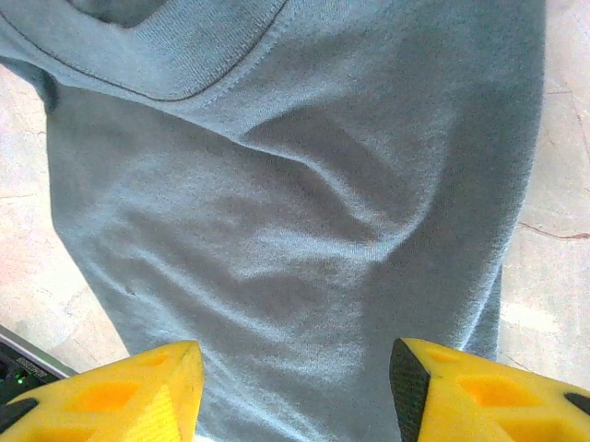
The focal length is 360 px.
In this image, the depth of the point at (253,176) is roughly 165 millimeters.
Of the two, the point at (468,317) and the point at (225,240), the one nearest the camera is the point at (468,317).
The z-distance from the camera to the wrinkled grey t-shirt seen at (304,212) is 158 millimeters.
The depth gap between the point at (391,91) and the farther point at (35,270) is 183 millimeters.
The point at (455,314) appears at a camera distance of 143 millimeters.
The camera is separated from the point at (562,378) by 141 millimeters.
